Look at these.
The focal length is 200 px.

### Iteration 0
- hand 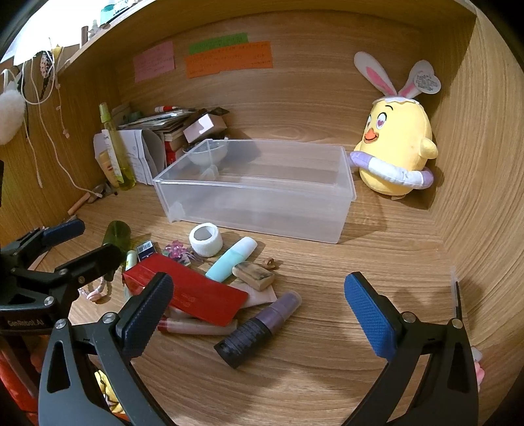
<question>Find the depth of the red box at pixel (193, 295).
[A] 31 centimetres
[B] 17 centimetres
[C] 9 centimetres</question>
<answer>[B] 17 centimetres</answer>
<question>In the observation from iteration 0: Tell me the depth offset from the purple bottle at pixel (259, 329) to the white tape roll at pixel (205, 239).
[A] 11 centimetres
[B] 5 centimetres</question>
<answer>[A] 11 centimetres</answer>

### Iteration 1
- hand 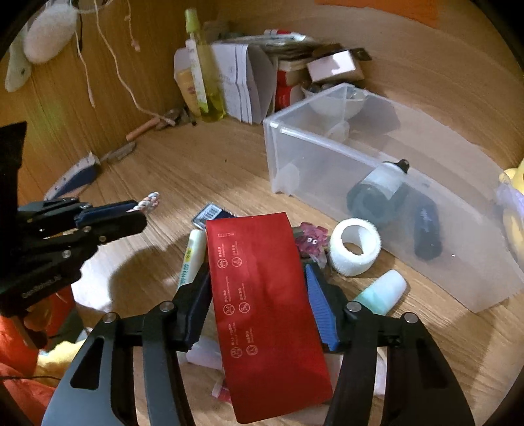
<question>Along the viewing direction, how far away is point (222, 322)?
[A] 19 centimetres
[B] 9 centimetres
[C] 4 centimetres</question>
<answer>[B] 9 centimetres</answer>
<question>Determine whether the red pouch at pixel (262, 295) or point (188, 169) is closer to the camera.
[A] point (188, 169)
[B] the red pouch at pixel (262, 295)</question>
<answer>[B] the red pouch at pixel (262, 295)</answer>
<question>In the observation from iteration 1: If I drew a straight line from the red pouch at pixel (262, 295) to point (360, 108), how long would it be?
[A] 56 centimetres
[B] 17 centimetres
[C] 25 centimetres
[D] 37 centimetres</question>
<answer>[C] 25 centimetres</answer>
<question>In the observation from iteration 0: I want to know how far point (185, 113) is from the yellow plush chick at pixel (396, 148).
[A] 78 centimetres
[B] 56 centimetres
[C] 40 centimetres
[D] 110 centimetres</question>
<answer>[C] 40 centimetres</answer>
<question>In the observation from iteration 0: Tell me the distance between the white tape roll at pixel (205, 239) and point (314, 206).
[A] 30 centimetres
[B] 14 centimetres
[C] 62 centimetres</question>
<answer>[B] 14 centimetres</answer>
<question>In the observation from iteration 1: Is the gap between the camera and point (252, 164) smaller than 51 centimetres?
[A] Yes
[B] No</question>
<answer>[A] Yes</answer>
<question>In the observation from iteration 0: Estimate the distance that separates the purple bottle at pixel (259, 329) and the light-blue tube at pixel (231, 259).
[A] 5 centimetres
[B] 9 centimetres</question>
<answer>[B] 9 centimetres</answer>
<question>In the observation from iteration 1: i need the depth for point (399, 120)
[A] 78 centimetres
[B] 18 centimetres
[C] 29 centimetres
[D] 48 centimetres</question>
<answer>[B] 18 centimetres</answer>
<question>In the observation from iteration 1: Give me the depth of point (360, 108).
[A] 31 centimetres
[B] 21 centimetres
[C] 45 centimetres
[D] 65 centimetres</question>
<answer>[B] 21 centimetres</answer>
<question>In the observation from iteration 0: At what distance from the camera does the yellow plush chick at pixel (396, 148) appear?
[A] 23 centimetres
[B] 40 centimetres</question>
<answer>[A] 23 centimetres</answer>
